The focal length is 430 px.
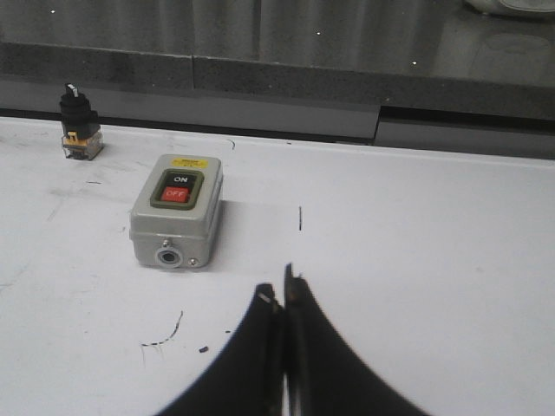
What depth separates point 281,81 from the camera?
0.488 meters

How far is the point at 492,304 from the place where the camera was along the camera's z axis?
324mm

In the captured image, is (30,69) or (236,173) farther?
(30,69)

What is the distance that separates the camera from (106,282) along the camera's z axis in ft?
1.035

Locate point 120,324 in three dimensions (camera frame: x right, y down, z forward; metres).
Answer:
(-0.103, 0.084, 0.286)

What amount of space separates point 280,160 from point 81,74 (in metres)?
0.249

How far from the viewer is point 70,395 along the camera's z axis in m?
0.243

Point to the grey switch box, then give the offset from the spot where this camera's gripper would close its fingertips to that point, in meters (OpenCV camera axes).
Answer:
(175, 211), offset (-0.075, -0.022, 0.194)

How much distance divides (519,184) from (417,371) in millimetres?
303

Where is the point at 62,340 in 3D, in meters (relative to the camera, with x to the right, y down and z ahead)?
(-0.134, 0.090, 0.273)

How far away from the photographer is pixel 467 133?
0.528m

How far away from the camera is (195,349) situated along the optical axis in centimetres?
27.4

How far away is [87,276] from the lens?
320 mm

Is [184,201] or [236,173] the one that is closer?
[184,201]

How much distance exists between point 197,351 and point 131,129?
0.339 m

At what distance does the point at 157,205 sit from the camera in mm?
311

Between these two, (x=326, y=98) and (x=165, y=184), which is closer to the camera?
(x=165, y=184)

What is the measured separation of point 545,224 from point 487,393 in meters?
0.224
